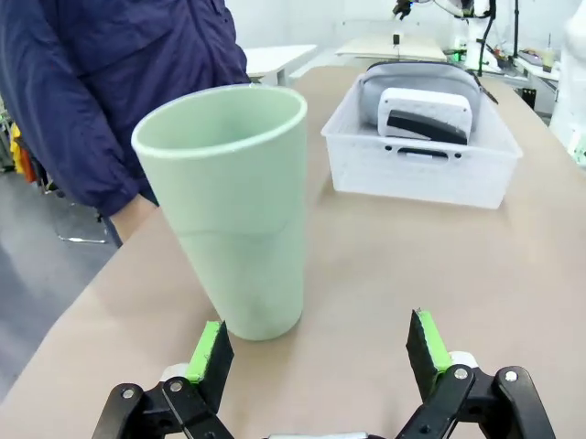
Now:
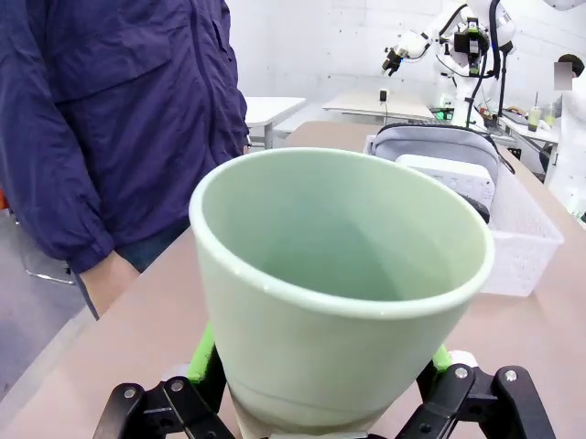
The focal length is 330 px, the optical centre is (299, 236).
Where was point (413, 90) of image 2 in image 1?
[428, 32]
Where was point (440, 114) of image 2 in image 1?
[455, 56]
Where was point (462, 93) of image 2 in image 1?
[474, 35]
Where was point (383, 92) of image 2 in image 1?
[396, 36]
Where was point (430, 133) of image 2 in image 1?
[414, 69]
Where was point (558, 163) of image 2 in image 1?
[559, 99]
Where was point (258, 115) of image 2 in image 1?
[269, 65]
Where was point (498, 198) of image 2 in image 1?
[478, 125]
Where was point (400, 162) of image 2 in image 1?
[384, 95]
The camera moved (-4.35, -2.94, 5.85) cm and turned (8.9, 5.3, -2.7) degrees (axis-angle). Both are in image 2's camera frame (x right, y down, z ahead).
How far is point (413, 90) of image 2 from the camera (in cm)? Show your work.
Same point in image 1: (428, 32)
Lens distortion: too large to triangulate
Depth ≈ 245.9 cm
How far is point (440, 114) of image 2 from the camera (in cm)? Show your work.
Same point in image 1: (455, 56)
Lens distortion: too large to triangulate
Depth ≈ 173.4 cm
